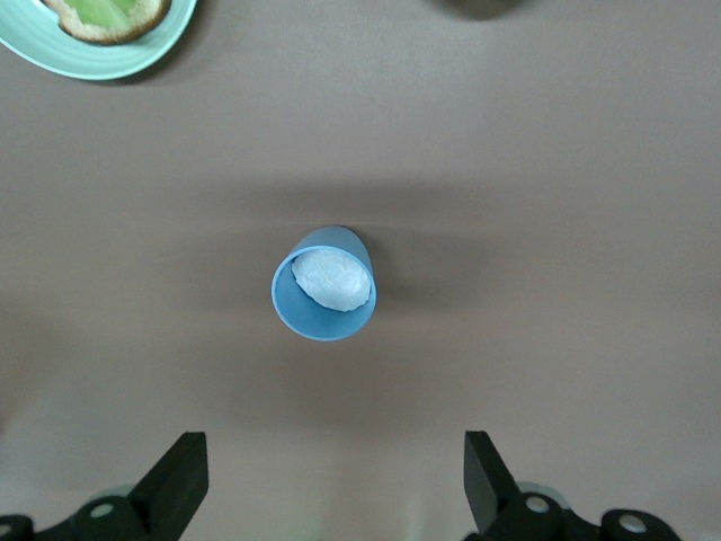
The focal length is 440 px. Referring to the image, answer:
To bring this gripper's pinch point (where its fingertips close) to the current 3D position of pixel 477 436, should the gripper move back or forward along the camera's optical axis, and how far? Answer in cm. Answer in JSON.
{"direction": "back", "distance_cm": 2.3}

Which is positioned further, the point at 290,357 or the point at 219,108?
the point at 290,357

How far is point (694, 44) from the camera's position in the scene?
355 mm

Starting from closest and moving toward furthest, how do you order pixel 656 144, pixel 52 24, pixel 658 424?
pixel 52 24, pixel 656 144, pixel 658 424

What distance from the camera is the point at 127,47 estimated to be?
0.353 m

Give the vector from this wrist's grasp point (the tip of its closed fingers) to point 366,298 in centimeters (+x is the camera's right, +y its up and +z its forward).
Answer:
(1.3, 4.3, 20.8)

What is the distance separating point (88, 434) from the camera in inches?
20.21

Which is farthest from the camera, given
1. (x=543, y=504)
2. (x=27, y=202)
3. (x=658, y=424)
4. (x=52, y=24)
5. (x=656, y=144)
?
(x=658, y=424)

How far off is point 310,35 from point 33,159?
27.7 centimetres

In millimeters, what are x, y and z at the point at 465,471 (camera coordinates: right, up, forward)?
(35, -67, 148)

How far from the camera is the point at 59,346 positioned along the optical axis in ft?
1.537

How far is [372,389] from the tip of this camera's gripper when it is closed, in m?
0.326

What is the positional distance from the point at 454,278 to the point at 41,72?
16.14 inches

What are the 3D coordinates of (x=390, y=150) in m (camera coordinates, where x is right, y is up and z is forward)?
(0.023, 0.111, 0.389)

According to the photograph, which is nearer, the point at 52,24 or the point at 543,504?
the point at 543,504

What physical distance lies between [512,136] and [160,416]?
0.479m

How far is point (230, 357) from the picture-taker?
47.1 centimetres

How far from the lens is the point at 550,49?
35.8 cm

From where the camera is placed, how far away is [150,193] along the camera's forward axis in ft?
1.331

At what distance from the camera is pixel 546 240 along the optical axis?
0.418 meters

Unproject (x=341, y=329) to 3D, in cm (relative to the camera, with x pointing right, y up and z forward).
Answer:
(-1.8, -4.4, 35.4)

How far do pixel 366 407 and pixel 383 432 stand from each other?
0.132 ft

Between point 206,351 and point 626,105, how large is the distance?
0.466m

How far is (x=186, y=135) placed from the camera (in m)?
0.386

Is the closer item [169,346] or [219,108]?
[219,108]

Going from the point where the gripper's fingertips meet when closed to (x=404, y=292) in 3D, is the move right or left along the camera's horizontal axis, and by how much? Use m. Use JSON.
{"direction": "right", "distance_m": 0.051}

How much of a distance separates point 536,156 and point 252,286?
11.65 inches
